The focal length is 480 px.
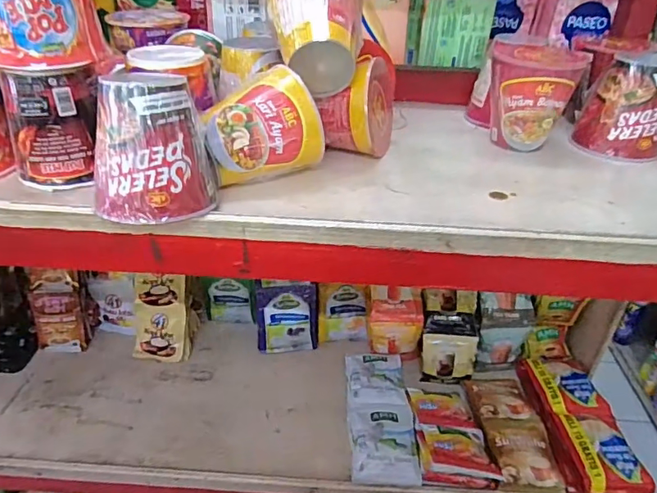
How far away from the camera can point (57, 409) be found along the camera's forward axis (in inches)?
28.33

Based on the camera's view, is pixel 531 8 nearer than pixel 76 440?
No

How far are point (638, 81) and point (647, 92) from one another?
0.016 m

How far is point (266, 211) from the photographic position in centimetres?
43.6

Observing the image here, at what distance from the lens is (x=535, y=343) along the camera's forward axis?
2.715 ft

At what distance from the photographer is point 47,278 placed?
30.97 inches

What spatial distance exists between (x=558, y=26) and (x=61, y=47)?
667 mm

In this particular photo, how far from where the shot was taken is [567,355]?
0.821m

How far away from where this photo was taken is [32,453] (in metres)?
0.662

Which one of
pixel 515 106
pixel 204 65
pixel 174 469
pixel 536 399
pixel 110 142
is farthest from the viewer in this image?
pixel 536 399

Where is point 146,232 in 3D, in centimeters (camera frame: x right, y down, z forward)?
(-16.2, -1.2, 42.9)

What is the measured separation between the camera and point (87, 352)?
82.3cm

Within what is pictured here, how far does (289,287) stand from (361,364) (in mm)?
168

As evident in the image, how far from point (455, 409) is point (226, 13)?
2.225 feet

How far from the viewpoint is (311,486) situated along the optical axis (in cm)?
63.1

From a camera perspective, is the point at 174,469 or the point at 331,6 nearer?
the point at 331,6

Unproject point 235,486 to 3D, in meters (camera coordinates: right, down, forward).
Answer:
(-0.121, 0.312, 0.629)

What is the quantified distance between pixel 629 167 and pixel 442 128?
22.9 centimetres

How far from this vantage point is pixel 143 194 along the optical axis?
38.3 cm

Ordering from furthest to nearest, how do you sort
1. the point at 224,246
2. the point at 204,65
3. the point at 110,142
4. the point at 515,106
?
the point at 515,106
the point at 204,65
the point at 224,246
the point at 110,142

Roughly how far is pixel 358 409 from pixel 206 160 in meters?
0.435

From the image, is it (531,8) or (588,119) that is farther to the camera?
(531,8)

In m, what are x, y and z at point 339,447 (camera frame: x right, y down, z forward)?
(0.016, 0.283, 0.680)
